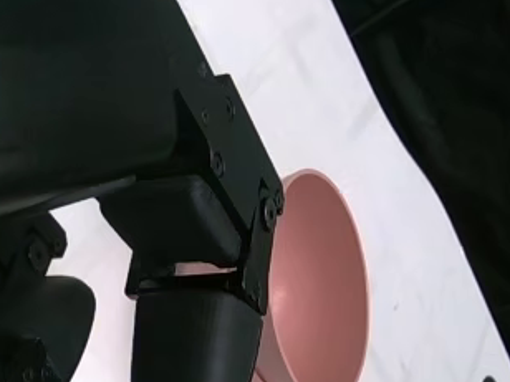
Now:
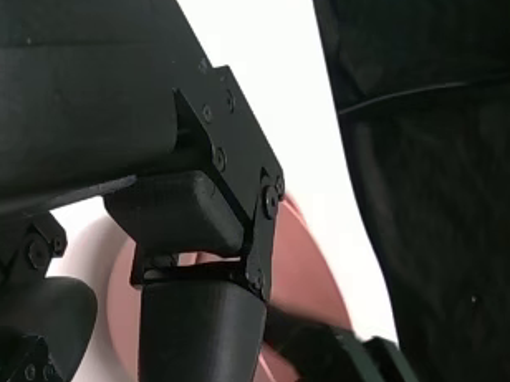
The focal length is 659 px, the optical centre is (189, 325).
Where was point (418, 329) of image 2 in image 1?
[484, 227]
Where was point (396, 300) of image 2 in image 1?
[453, 205]
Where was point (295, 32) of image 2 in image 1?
out of view
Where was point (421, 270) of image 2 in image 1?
[475, 167]
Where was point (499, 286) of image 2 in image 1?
out of view
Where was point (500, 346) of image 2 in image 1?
out of view
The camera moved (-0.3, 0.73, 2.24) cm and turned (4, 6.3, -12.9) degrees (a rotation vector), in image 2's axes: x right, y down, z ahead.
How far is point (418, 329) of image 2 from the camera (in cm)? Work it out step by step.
In image 1: (484, 227)
Lens distortion: small
Corrected for the turn = (484, 227) rotated by (-4, -6.3, 12.9) degrees = (409, 333)
Shift in x = 409 - 418 = -9 px, too small to triangulate
Depth ~ 98.5 cm
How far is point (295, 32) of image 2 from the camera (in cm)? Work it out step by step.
In image 1: out of view, so can't triangulate
Depth ~ 47.7 cm
